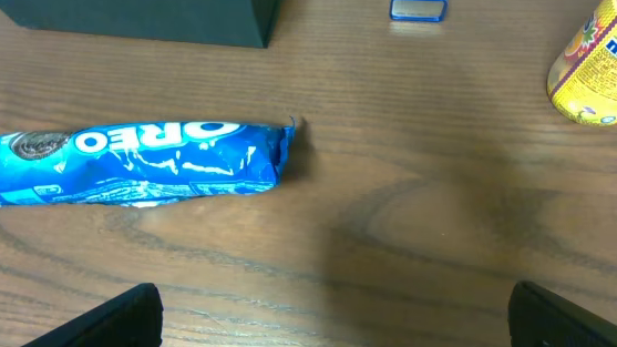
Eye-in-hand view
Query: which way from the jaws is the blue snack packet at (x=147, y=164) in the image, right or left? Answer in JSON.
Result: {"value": "left"}
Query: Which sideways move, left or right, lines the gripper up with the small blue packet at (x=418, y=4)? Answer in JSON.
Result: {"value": "right"}
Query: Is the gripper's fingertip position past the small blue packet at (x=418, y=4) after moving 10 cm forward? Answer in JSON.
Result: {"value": false}
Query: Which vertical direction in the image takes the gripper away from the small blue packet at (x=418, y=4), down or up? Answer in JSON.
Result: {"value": "down"}
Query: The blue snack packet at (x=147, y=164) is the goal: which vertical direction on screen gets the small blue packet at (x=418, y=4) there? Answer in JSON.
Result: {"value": "down"}
